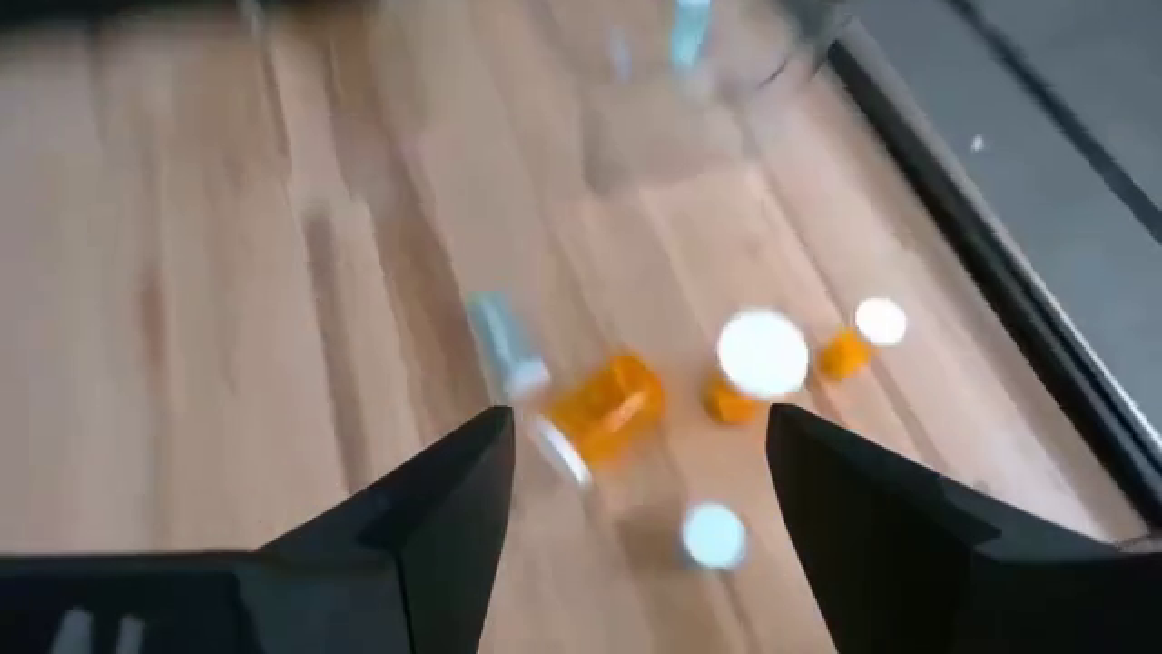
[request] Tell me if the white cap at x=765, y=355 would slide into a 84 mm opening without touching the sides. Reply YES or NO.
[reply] YES
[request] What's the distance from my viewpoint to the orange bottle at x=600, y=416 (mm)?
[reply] 310 mm
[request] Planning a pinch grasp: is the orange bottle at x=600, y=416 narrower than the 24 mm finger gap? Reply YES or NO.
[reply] NO
